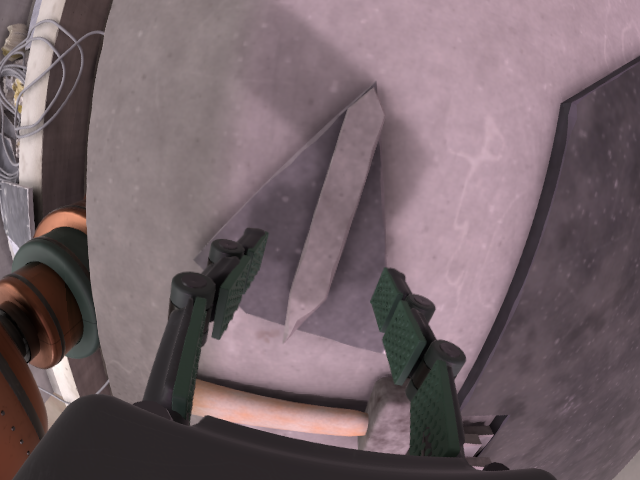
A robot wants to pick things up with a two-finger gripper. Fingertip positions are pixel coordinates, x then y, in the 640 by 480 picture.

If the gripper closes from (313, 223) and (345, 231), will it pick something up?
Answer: No

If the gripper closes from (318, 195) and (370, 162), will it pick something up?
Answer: No

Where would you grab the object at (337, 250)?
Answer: [[296, 217], [361, 237]]

